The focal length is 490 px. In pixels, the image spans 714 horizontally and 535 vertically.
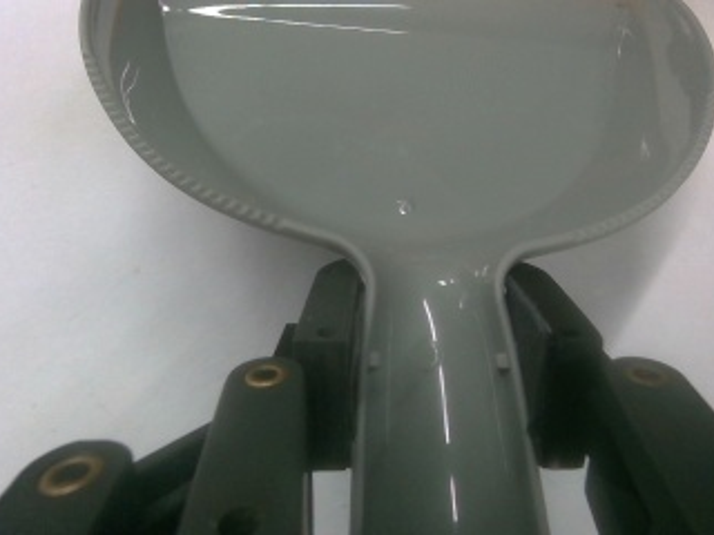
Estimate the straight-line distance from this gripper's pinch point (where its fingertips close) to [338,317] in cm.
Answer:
3.8

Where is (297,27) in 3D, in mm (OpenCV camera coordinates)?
(-20, -82, 167)

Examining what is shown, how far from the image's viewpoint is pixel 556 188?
135 millimetres

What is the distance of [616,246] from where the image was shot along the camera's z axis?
166mm

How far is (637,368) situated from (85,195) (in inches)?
7.43

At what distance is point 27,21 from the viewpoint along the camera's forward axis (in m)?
0.238

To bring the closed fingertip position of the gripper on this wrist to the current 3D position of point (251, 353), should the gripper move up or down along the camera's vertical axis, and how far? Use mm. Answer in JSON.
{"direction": "down", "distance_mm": 20}

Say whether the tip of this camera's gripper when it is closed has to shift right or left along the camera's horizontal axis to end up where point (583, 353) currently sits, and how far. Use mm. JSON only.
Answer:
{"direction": "right", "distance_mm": 19}

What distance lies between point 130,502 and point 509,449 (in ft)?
0.173

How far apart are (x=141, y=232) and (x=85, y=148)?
49mm

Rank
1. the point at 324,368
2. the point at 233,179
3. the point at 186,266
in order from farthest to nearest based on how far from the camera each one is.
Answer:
the point at 186,266 → the point at 233,179 → the point at 324,368

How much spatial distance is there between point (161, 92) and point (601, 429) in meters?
0.141

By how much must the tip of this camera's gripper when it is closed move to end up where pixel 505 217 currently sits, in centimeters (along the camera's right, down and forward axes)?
(2.4, -2.1, 1.5)

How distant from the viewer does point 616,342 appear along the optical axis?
150 millimetres

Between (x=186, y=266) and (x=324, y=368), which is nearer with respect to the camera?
(x=324, y=368)

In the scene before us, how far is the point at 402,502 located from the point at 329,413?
0.017m

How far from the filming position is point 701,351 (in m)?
0.147

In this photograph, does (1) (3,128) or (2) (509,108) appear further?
(1) (3,128)

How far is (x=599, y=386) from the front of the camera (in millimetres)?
67

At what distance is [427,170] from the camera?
0.459ft

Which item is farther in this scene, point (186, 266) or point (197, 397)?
point (186, 266)

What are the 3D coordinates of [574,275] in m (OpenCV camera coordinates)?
(0.074, 0.003, 0.161)

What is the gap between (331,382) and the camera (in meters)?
0.074

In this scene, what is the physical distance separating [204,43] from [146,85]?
0.099ft

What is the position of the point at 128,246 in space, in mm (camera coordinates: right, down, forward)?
(-80, -8, 175)

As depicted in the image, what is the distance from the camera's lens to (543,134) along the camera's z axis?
0.149 m

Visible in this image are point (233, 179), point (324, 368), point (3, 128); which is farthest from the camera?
point (3, 128)
